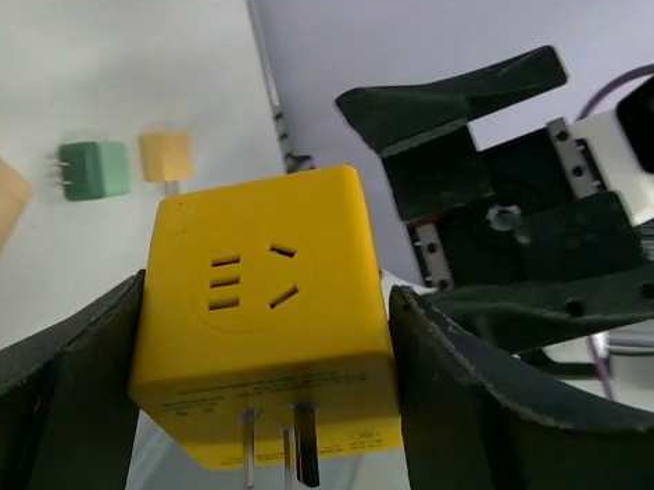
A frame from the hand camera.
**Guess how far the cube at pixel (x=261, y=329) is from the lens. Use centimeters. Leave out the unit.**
12.0

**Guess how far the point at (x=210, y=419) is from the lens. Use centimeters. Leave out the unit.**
12.9

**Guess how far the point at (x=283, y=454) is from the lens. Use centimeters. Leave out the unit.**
13.5

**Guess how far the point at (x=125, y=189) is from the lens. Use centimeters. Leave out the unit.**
40.3

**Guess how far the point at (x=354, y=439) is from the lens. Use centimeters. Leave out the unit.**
14.3

